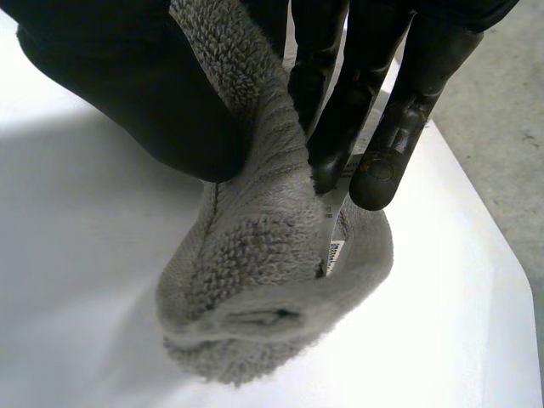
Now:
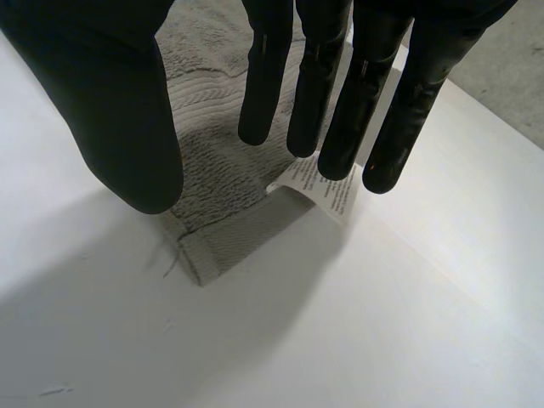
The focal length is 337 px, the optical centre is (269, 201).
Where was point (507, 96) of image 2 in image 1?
[487, 169]
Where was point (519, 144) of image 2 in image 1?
[481, 222]
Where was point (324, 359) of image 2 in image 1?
out of view
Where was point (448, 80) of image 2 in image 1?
[440, 134]
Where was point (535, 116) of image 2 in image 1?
[505, 197]
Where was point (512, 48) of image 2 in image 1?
[508, 127]
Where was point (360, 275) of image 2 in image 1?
[273, 397]
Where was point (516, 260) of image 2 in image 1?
[438, 372]
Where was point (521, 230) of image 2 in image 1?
[453, 334]
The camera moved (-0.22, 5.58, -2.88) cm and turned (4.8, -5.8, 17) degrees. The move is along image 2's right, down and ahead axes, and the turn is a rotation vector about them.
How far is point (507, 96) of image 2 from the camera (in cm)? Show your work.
In image 1: (487, 169)
Lens distortion: small
Without the rotation = (487, 169) rotated by (-4.8, 5.8, -17) degrees = (519, 125)
Shift in y = 125 − 96 = 29 px
Pixels from centre = 125 − 201 = -76 px
Depth = (focal length × move down − pixels from centre × move ahead) / shift = (337 × 5.58 − (-76) × (-2.88)) / 29 = (1880.46 − 218.88) / 29 = 1661.58 / 29 = 57.3 cm
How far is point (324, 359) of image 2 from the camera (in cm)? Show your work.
In image 1: out of view, so can't triangulate
Depth ≈ 13.1 cm
